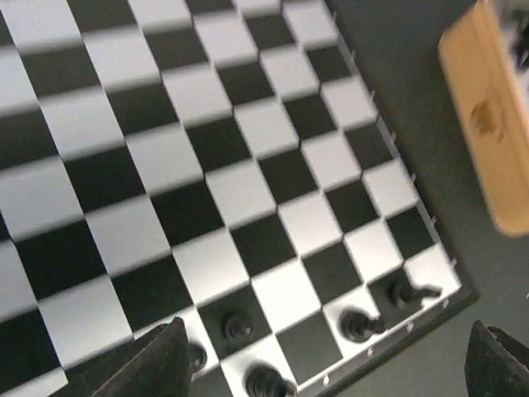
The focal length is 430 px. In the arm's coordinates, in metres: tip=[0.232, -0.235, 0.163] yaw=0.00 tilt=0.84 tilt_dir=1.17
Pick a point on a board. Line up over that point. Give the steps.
Board: at (187, 157)
Where the gripper would land: (221, 339)
Offset right in the image ≈ -0.027 m
Offset up in the image ≈ 0.096 m
Image right, in the arm's axes = (cos(yaw), sin(yaw)) = (cos(0.00), sin(0.00)) = (1.000, 0.000)
Image up, in the arm's axes = (-sin(yaw), cos(yaw)) = (0.000, 1.000)
Move = offset right × image right + offset up × image up = -0.027 × (1.000, 0.000) + 0.096 × (0.000, 1.000) = (-0.027, 0.096) m
Goal = tip + move = (0.232, -0.235) + (-0.027, 0.096) = (0.205, -0.139) m
Distance to move = √((-0.027)² + 0.096²) = 0.100 m
Lined up already (within 0.02 m)? 0.100 ≥ 0.02, so no
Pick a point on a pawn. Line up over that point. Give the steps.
Pawn: at (359, 328)
Where the gripper would land: (221, 339)
Offset right in the image ≈ 0.074 m
Offset up in the image ≈ 0.007 m
Image right, in the arm's axes = (cos(yaw), sin(yaw)) = (cos(0.00), sin(0.00)) = (1.000, 0.000)
Image up, in the arm's axes = (-sin(yaw), cos(yaw)) = (0.000, 1.000)
Move = offset right × image right + offset up × image up = 0.074 × (1.000, 0.000) + 0.007 × (0.000, 1.000) = (0.074, 0.007) m
Goal = tip + move = (0.232, -0.235) + (0.074, 0.007) = (0.306, -0.228) m
Distance to move = √(0.074² + 0.007²) = 0.074 m
Lined up already (within 0.02 m)? 0.074 ≥ 0.02, so no
